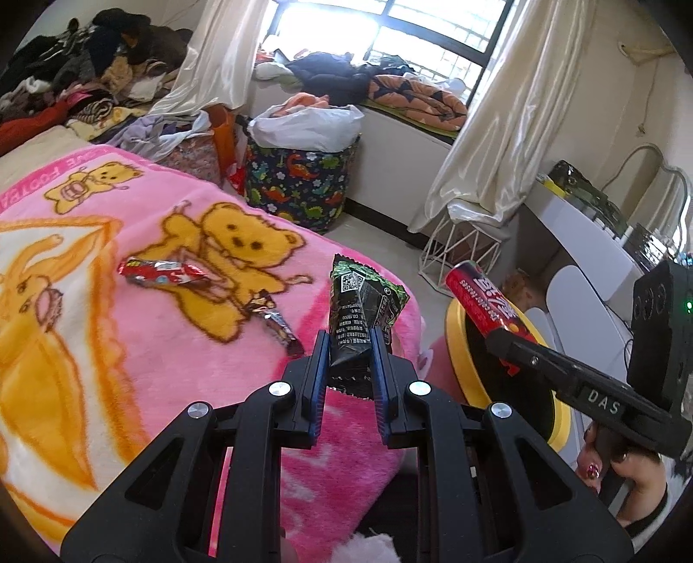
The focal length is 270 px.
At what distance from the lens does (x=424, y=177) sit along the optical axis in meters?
1.330

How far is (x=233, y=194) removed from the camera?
1357 mm

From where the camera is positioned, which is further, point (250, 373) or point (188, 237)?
point (188, 237)

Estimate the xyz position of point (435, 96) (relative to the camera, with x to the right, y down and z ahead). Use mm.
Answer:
(462, -933, 1111)

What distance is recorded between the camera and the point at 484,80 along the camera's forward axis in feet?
3.841

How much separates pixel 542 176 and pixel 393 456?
1445mm

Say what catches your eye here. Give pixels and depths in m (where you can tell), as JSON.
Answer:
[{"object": "tube", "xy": [481, 299], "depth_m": 0.171}, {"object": "white desk", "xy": [594, 234]}, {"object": "dinosaur-print basket", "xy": [299, 182], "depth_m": 1.082}, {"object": "small dark wrapper", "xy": [277, 323], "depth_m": 0.241}, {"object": "pink bear blanket", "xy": [130, 329], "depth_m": 0.177}, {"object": "red wrapper", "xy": [163, 273], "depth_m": 0.224}]

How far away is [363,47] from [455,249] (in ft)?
5.677

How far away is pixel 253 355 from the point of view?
0.221m

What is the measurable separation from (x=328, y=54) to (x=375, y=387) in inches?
70.22

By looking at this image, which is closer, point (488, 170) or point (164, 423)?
point (164, 423)

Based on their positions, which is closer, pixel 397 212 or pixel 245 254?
pixel 245 254

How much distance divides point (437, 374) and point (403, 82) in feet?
4.706

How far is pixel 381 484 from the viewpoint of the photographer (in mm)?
174

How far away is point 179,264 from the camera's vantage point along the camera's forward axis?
9.21 inches

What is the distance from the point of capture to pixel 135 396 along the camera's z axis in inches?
5.52

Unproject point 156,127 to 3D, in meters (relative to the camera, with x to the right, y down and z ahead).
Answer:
(-0.889, -0.690, 0.863)

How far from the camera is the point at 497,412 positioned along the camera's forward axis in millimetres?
63
